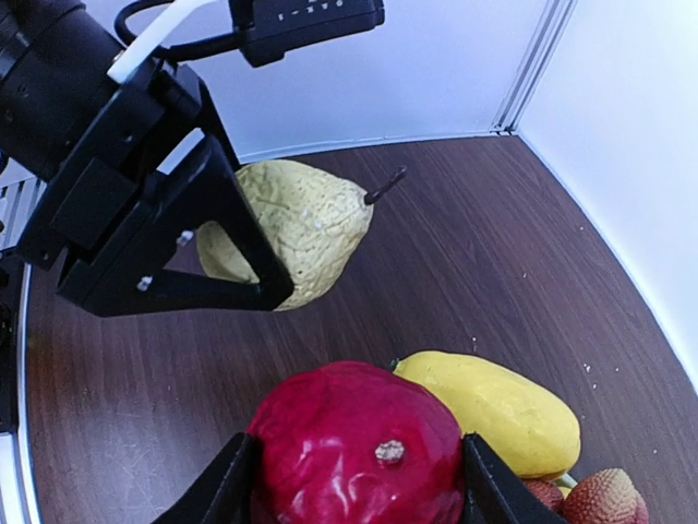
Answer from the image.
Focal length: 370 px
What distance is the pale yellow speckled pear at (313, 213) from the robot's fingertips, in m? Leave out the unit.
0.090
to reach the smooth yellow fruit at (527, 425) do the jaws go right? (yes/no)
Yes
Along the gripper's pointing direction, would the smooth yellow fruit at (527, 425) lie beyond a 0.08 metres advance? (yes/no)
No
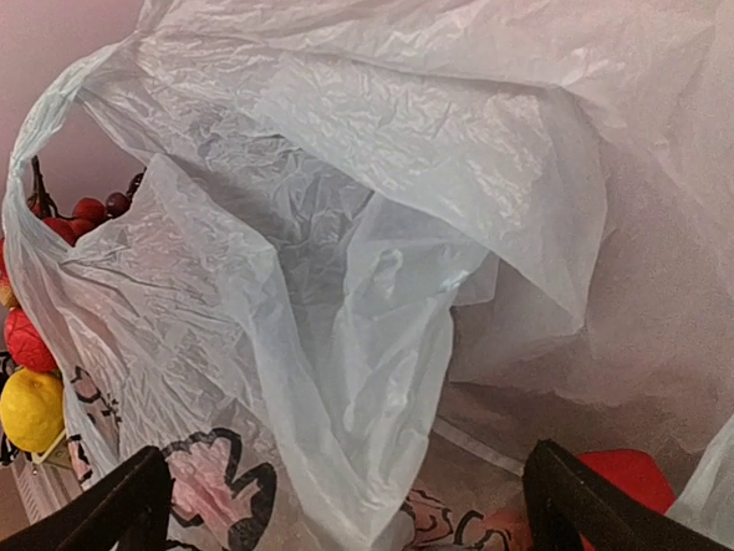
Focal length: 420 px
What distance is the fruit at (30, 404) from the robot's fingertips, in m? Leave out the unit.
0.333
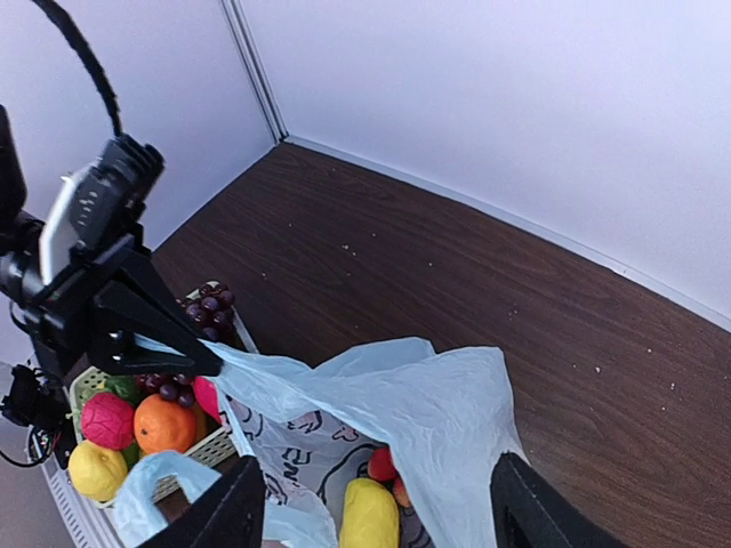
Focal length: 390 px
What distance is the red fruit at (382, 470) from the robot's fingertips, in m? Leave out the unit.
0.317
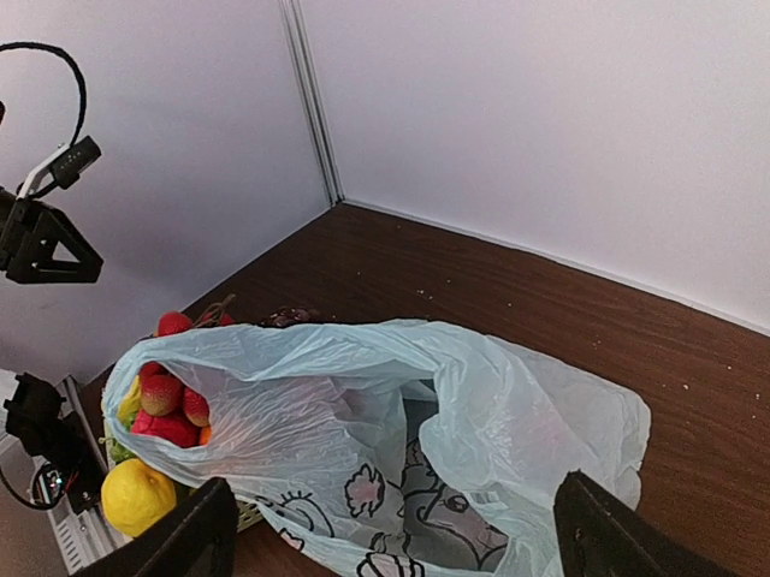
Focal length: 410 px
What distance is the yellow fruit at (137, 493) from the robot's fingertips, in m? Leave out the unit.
0.323
